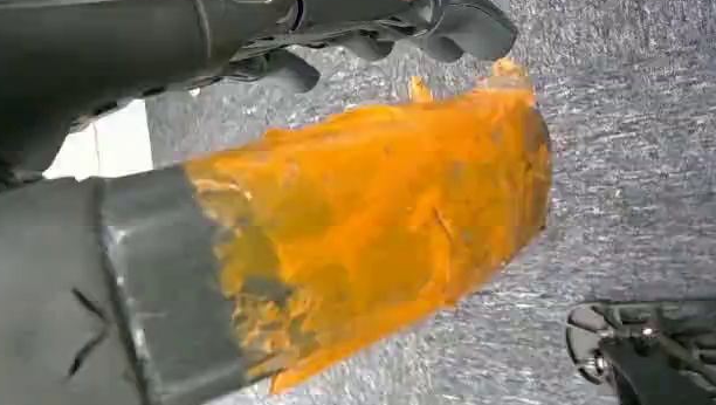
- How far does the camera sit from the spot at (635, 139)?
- Depth: 20.9in.
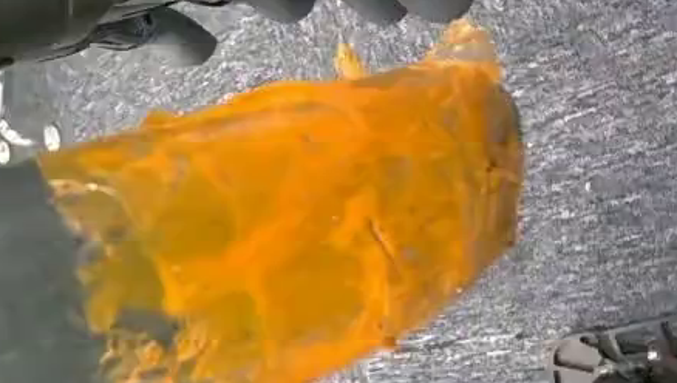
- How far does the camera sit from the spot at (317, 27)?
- Depth: 29.9in.
